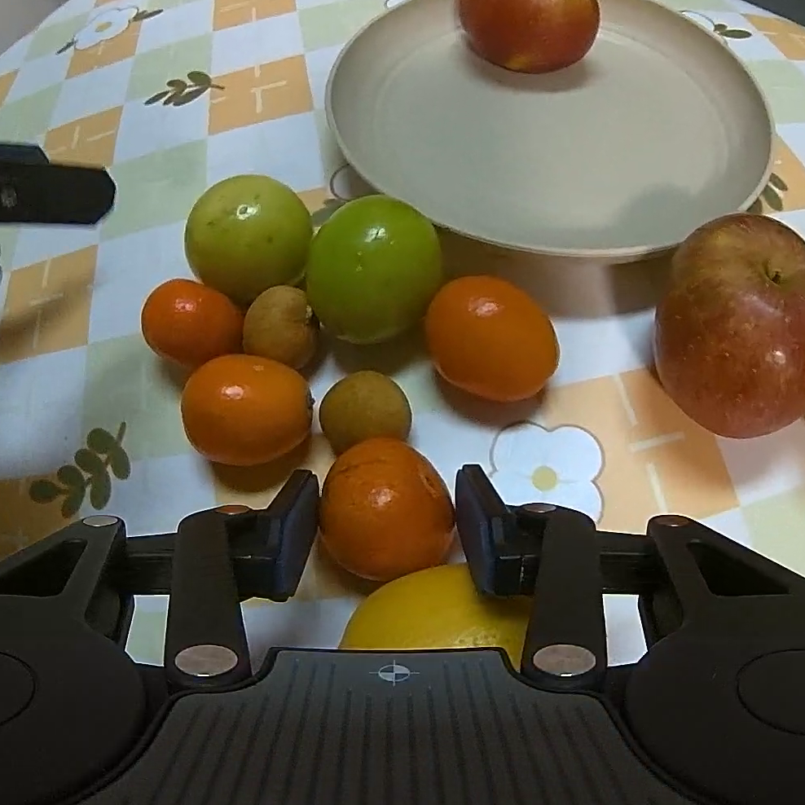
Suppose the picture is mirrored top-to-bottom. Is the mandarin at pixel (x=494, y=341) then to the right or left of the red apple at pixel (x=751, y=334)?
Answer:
left
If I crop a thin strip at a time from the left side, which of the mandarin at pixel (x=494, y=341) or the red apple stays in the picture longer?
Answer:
the red apple
